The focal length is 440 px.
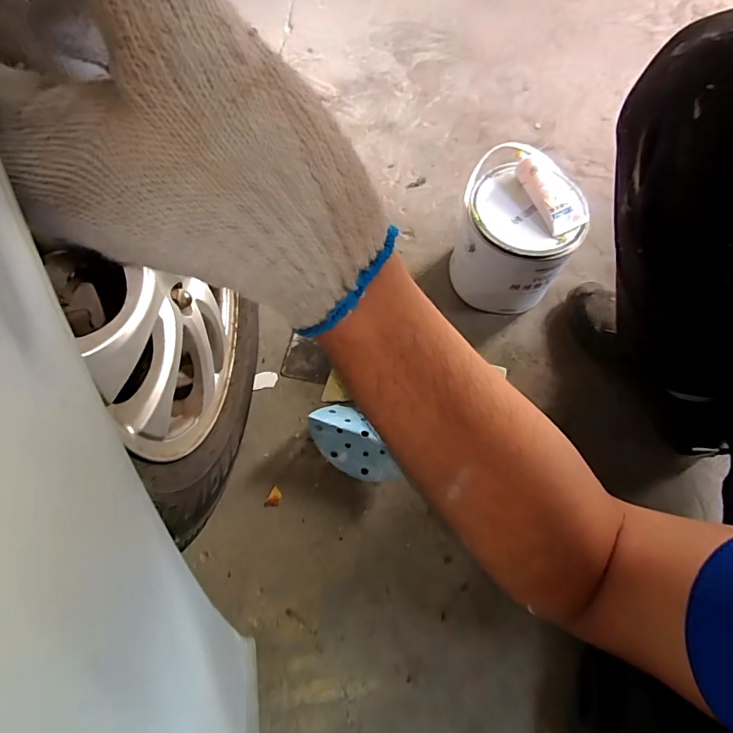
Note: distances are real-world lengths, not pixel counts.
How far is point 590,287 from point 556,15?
0.73 m

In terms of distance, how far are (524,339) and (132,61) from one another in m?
0.66

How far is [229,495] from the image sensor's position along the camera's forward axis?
596mm

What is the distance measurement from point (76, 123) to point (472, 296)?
2.064ft

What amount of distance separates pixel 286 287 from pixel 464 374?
77 millimetres

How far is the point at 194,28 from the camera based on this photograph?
94 mm

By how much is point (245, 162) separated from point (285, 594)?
0.56 meters

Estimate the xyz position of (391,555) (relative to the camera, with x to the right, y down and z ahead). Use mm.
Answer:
(31, 240, 566)

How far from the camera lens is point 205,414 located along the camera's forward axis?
0.48m

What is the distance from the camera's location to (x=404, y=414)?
0.16 meters

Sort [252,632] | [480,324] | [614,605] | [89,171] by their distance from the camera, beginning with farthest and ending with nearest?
[480,324] → [252,632] → [614,605] → [89,171]

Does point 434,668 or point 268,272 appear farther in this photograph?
point 434,668

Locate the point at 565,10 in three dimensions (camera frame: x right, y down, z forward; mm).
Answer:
(447, -800, 998)

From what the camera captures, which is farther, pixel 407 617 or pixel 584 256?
pixel 584 256

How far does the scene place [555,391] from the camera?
0.65m

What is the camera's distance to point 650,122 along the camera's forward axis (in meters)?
0.32

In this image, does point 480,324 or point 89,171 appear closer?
point 89,171

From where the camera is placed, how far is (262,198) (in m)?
0.11

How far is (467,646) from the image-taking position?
535mm

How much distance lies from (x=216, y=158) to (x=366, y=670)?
585 mm

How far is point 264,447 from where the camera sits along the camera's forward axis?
0.61m

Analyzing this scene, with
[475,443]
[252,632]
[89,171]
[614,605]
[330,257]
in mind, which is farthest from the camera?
[252,632]

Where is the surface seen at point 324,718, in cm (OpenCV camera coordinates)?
(-4.9, 40.6, 51.2)
